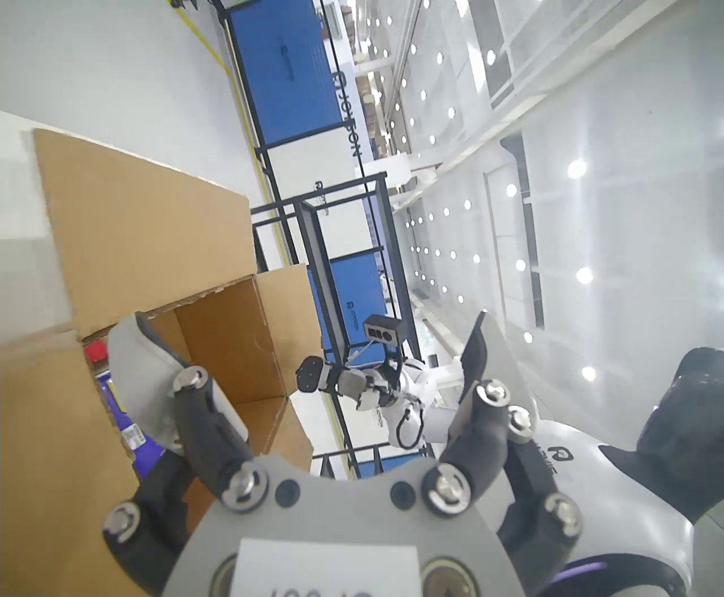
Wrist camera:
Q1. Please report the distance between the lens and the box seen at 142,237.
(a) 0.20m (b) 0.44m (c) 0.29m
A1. a

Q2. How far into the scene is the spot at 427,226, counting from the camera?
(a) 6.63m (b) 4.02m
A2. a

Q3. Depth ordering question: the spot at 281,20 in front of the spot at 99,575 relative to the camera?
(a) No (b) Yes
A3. a

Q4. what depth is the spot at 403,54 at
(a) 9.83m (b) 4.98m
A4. b

